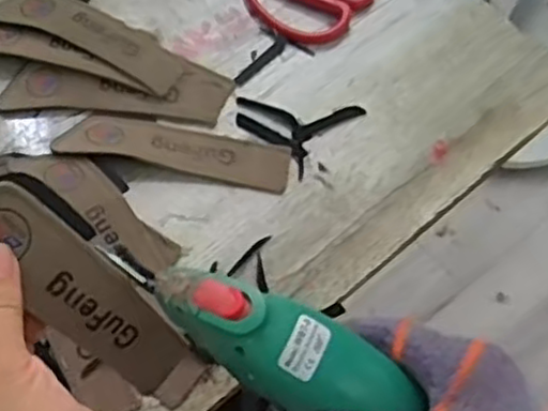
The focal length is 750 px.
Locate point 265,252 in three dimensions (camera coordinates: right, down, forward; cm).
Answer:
(-0.6, 3.0, 48.7)

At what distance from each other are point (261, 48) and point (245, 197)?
0.132m

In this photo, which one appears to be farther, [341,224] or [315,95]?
[315,95]

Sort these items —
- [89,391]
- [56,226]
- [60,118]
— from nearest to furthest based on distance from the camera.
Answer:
[56,226] < [89,391] < [60,118]

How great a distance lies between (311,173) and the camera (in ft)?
1.705

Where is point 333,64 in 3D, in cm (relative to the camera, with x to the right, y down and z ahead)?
(4.4, -10.6, 56.9)

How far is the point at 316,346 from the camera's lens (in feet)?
1.067

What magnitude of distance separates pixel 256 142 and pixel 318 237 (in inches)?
3.23

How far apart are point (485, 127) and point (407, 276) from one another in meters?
0.574

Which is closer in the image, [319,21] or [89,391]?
[89,391]

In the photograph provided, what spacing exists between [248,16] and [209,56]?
5.2cm

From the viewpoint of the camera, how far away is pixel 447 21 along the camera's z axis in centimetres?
59.4

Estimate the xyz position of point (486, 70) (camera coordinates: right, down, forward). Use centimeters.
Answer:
(15.7, -10.1, 57.7)

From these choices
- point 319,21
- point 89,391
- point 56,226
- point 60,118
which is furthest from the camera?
point 319,21

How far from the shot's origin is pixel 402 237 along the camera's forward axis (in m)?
0.499

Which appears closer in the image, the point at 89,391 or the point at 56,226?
the point at 56,226

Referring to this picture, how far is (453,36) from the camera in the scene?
1.937 ft

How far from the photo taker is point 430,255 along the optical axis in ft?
3.655

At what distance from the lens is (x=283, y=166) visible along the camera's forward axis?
51.8 cm

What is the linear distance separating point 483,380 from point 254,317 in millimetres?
98

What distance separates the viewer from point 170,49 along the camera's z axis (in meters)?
0.561

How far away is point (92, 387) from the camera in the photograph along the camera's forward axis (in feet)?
1.397

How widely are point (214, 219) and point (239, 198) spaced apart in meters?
0.024
